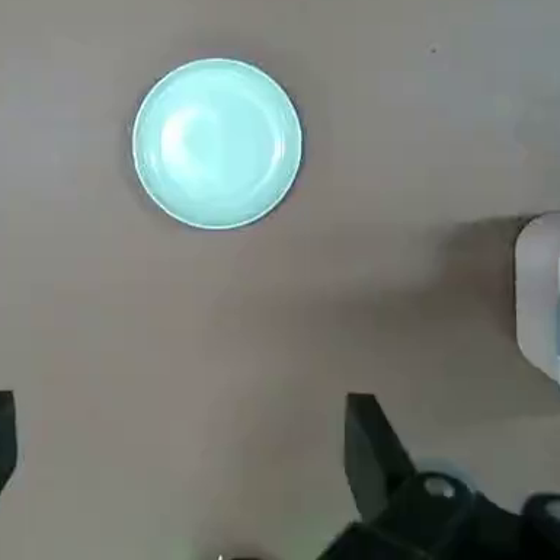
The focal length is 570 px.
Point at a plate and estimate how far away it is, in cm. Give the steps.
Location: (217, 144)
Edge pixels: (131, 144), (303, 144)
Size in pixels = 303 - 131 = 172 px
Real size ≈ 20.3 cm
Distance from the camera = focal length · real size / size in pixels = 570 · 20.3 / 172 = 67.3 cm
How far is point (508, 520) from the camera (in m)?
0.10
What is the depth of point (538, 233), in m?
0.65
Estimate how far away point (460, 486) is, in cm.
9.5
